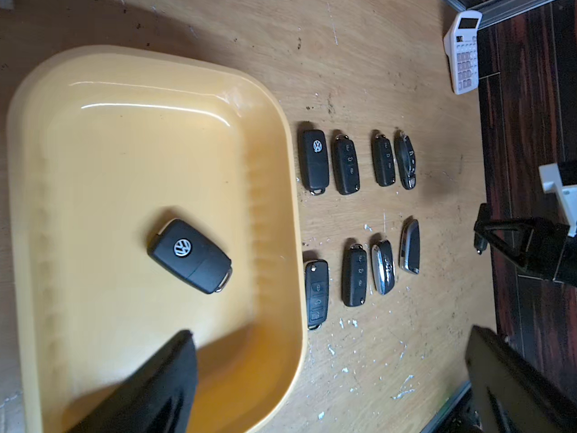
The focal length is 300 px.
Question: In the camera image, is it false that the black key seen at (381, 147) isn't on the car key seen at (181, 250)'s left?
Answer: no

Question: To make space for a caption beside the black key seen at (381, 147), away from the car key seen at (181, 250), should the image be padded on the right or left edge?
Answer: right

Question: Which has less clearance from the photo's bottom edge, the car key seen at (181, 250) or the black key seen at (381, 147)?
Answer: the car key

